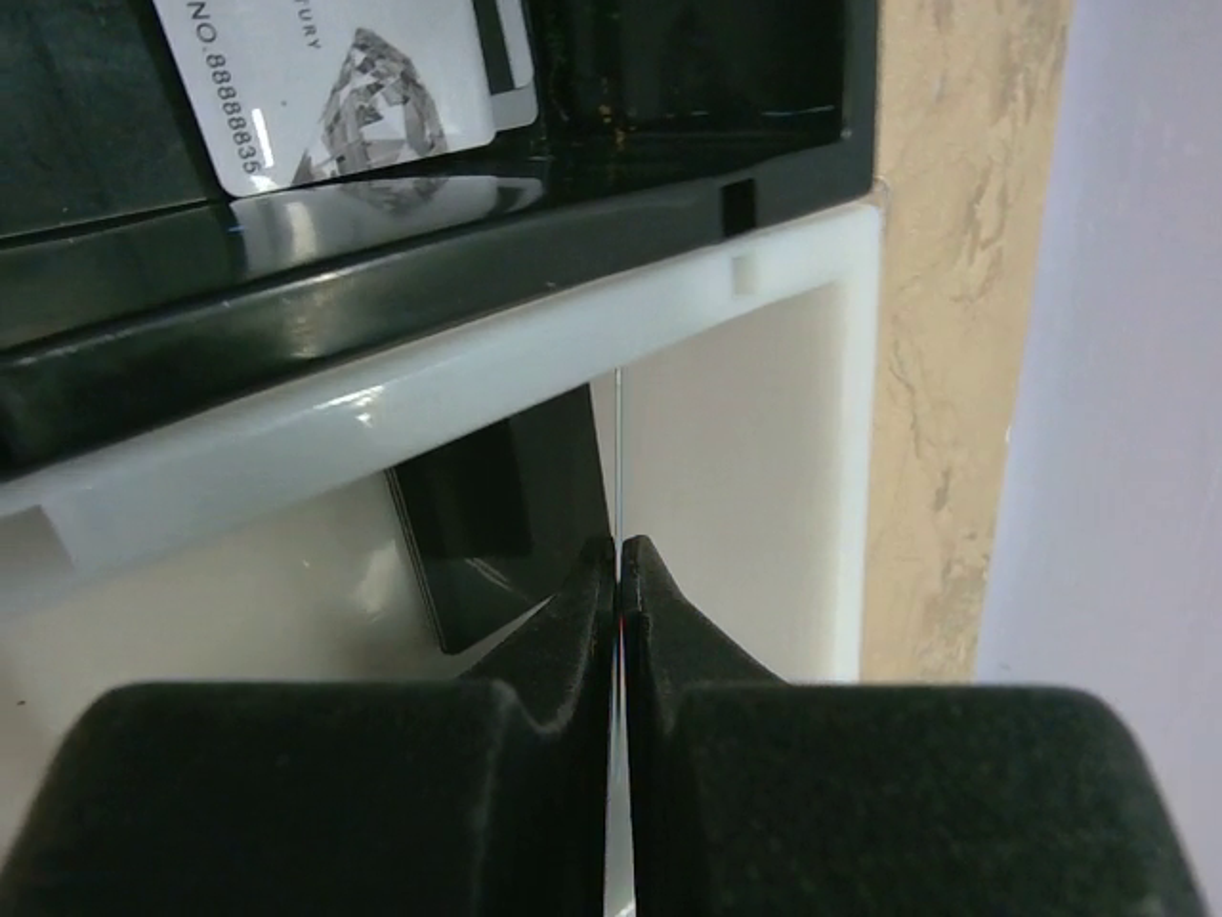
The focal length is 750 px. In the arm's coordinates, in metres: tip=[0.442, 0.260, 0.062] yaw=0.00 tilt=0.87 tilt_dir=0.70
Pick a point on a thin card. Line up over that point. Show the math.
Thin card: pixel (312, 90)
Spot straight below the gripper: (505, 489)
Error right in the picture ≈ -0.033 m
Error up in the picture ≈ 0.084 m
Picture right, in the arm's axes = (cos(yaw), sin(yaw)) = (cos(0.00), sin(0.00)) = (1.000, 0.000)
Picture up, in the arm's axes = (-sin(yaw), cos(yaw)) = (0.000, 1.000)
Move = error right * picture right + error up * picture up = -0.033 * (1.000, 0.000) + 0.084 * (0.000, 1.000) = (-0.033, 0.084) m
Target = tip + move = (0.442, 0.260) + (-0.033, 0.084) = (0.409, 0.344) m
Length of the move = sqrt((-0.033)^2 + 0.084^2) = 0.090 m
Already lined up (within 0.02 m)? 0.090 >= 0.02, so no
